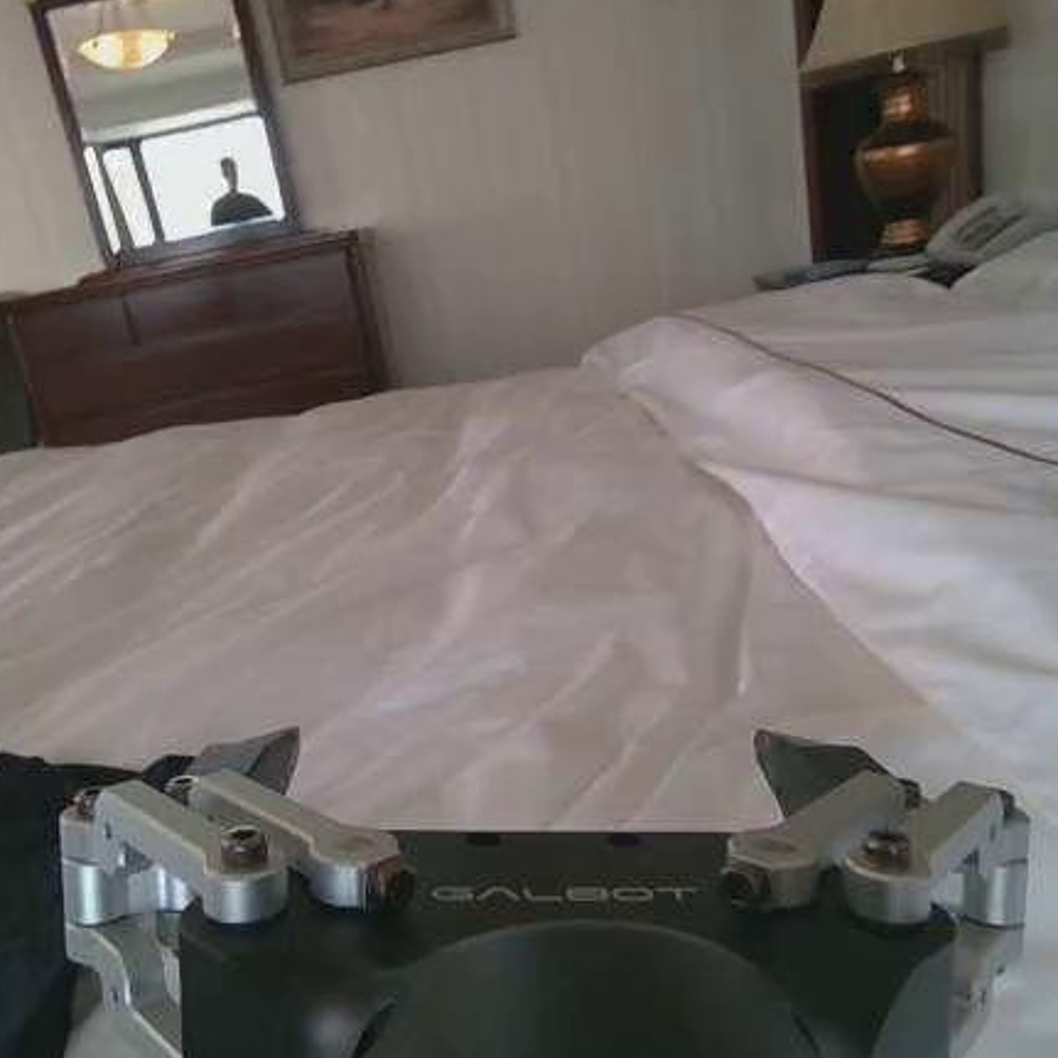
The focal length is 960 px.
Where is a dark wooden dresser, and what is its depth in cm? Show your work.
Location: (254, 330)
Opposite edges: (26, 377), (370, 309)
Apparent size = √((370 − 26)² + (377 − 309)²) = 351 px
Actual size ≈ 112.5 cm
Depth = focal length × actual size / apparent size = 960 × 112.5 / 351 = 307.7 cm
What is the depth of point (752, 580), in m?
0.69
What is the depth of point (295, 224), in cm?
337.8
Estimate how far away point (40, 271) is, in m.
3.42
